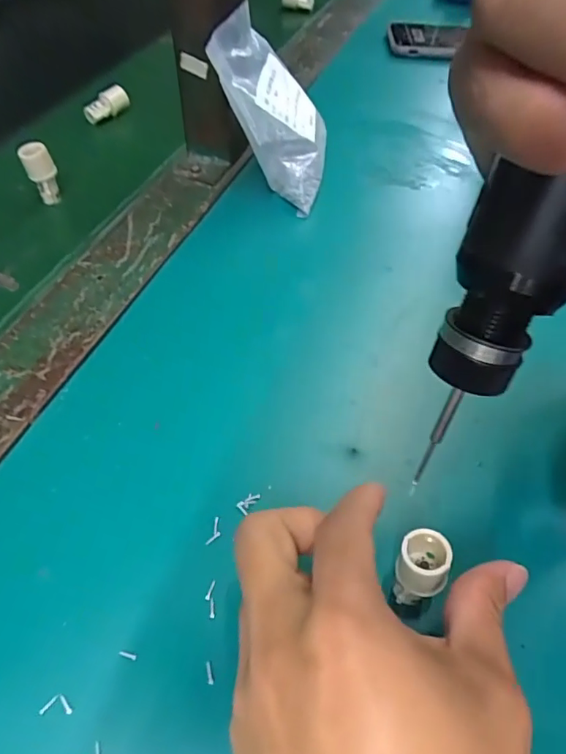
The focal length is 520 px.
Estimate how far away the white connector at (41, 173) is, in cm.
38.6
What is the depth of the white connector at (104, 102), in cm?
48.0
